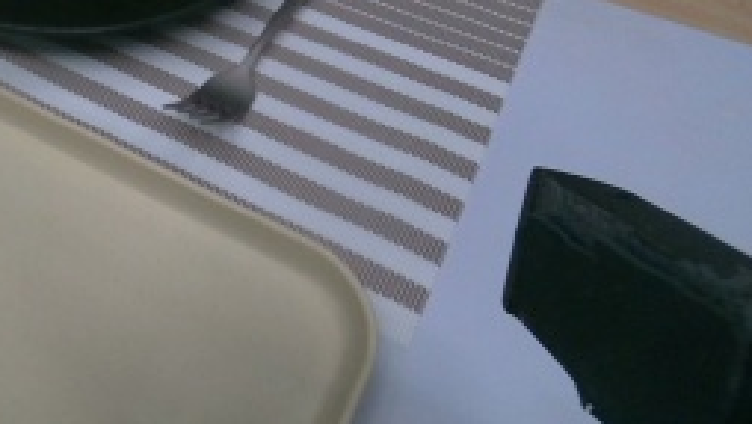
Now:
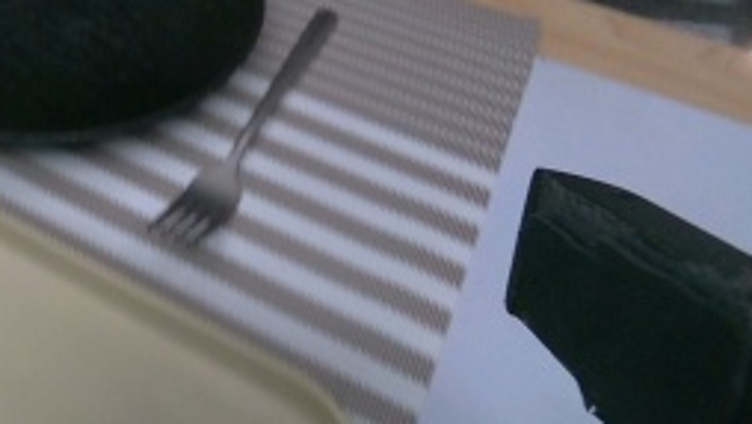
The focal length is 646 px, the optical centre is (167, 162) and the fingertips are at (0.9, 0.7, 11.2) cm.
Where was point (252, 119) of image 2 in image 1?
[265, 30]
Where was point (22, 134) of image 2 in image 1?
[40, 38]
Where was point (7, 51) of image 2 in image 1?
out of view
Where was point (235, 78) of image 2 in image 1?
out of view
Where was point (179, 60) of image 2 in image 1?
out of view
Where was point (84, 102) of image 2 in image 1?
[101, 9]
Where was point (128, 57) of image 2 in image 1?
out of view
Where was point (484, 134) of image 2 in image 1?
[495, 50]
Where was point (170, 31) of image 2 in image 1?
out of view
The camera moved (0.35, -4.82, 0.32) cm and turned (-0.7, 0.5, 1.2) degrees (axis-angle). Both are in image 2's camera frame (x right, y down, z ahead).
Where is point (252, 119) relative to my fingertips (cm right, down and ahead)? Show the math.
Same point in image 1: (265, 30)
Lens distortion: small
Corrected for the turn = (265, 30) rotated by (0.7, -0.5, -1.2) degrees = (257, 20)
Disparity in y = 20 - 119 = -99 px
Pixels from centre = 20 - 162 = -142 px
Depth = (focal length * move down - pixels from centre * move ahead) / disparity = (646 * (-4.82) - (-142) * 0.32) / (-99) = (-3113.72 - (-45.44)) / (-99) = -3068.28 / (-99) = 31.0 cm
Right of the camera = (x - centre x) * depth / focal length = (252 - 167) * 31.0 / 646 = 4.1 cm
Down from the camera = (y - centre y) * depth / focal length = (119 - 162) * 31.0 / 646 = -2.1 cm
From the fingertips = (right, down, depth) - fingertips = (4.1, -2.1, 31.0) - (0.9, 0.7, 11.2) = (3.2, -2.8, 19.8) cm
If I closed now, would that point be between the fingertips? no
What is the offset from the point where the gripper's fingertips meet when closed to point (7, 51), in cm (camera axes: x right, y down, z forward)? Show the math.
Same point in image 1: out of view, so can't triangulate
Estimated depth ≈ 32.5 cm
Right of the camera = (x - centre x) * depth / focal length = (7 - 167) * 32.5 / 646 = -8.0 cm
Down from the camera = (y - centre y) * depth / focal length = (51 - 162) * 32.5 / 646 = -5.6 cm
From the fingertips = (right, down, depth) - fingertips = (-8.0, -5.6, 32.5) - (0.9, 0.7, 11.2) = (-8.9, -6.3, 21.3) cm
If I closed now, would that point be between the fingertips? no
